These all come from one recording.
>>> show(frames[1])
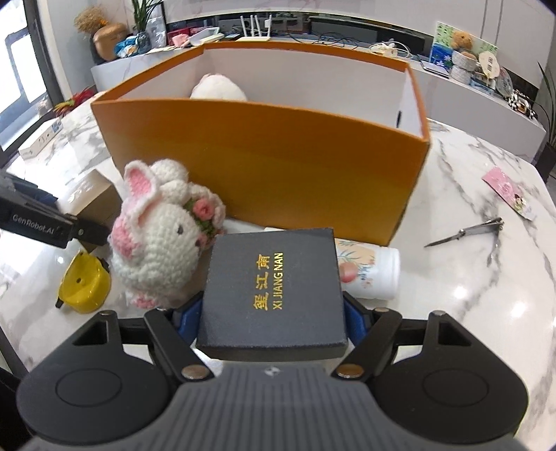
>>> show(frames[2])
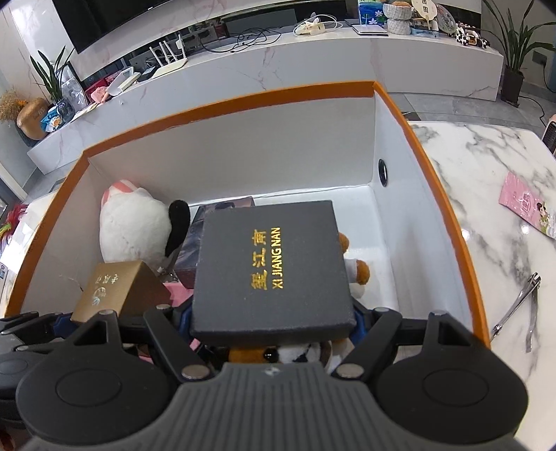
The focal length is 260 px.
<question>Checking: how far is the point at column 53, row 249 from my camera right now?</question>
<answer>The camera is 17.4 cm from the point at column 53, row 249.</answer>
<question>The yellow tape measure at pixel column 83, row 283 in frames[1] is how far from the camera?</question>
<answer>The camera is 17.7 cm from the yellow tape measure at pixel column 83, row 283 in frames[1].</answer>
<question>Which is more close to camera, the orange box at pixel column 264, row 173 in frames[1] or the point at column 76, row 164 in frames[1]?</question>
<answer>The closer one is the orange box at pixel column 264, row 173 in frames[1].</answer>
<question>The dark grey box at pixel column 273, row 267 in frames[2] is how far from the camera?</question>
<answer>Approximately 11.3 cm.</answer>
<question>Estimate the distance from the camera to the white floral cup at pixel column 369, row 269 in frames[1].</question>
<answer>Depth: 17.8 cm.</answer>
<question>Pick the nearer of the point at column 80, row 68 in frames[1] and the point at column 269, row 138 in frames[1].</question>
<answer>It's the point at column 269, row 138 in frames[1].</answer>
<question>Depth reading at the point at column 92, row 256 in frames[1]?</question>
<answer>Depth: 19.2 cm.</answer>
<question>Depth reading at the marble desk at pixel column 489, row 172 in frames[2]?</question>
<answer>Roughly 23.8 cm.</answer>
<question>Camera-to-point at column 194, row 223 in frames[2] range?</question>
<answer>The camera is 23.1 cm from the point at column 194, row 223 in frames[2].</answer>
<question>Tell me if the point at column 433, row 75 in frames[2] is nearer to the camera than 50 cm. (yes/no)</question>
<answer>no</answer>
